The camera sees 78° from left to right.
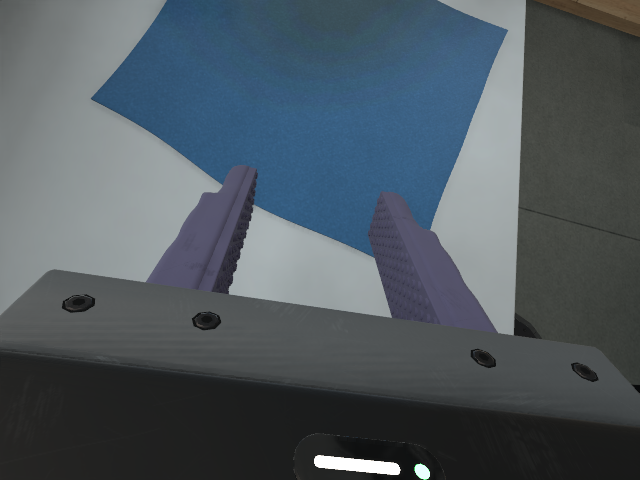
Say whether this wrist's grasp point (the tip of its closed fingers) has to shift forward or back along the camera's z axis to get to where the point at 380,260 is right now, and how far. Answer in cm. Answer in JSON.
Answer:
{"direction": "back", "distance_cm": 2.3}

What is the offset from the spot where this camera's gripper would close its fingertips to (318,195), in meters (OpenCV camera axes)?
(0.001, -0.014, 0.090)

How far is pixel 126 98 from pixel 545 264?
1.42 meters

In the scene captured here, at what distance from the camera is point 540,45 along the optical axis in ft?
5.36

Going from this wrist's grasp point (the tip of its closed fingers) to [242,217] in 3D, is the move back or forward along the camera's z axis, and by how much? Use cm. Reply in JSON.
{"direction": "back", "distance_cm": 4.8}

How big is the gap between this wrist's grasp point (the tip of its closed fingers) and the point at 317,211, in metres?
0.09

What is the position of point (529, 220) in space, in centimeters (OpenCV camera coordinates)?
(73.0, -6.8, 138.5)

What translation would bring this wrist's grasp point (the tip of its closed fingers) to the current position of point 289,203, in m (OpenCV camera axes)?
(-0.018, -0.008, 0.085)

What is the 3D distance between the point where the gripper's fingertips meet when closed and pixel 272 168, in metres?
0.10

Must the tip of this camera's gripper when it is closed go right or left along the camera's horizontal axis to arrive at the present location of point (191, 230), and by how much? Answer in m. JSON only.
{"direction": "left", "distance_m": 0.035}

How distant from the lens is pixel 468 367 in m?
0.07

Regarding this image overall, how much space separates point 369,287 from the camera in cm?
26.6

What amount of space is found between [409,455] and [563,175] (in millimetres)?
1694

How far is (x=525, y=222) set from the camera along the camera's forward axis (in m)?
1.38

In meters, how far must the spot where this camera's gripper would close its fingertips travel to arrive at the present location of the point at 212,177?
0.11

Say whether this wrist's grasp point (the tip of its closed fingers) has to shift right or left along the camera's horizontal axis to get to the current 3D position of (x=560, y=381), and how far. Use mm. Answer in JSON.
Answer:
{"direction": "right", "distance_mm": 46}

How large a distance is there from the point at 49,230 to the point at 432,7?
1.121 feet

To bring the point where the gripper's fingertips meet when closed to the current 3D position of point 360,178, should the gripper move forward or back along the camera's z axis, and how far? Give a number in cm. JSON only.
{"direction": "forward", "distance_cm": 10.1}

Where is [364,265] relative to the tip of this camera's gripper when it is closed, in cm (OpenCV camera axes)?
(3.2, 3.4, 8.4)

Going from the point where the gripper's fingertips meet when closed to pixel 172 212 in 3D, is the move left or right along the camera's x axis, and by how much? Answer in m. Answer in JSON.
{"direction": "left", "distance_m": 0.092}
